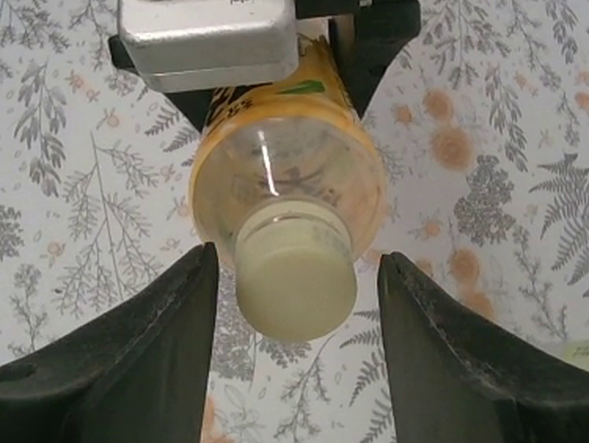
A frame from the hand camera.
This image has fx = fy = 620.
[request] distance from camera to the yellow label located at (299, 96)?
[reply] Somewhere near 18.4 centimetres.
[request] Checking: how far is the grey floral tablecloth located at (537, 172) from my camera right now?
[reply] The grey floral tablecloth located at (537, 172) sits about 56.8 centimetres away.
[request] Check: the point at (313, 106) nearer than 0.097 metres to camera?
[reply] No.
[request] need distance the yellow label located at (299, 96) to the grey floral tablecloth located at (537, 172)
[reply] Estimated: 44.5 centimetres.
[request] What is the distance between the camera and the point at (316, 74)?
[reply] 20.9 centimetres from the camera.
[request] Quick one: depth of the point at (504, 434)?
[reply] Estimated at 5.6 centimetres.
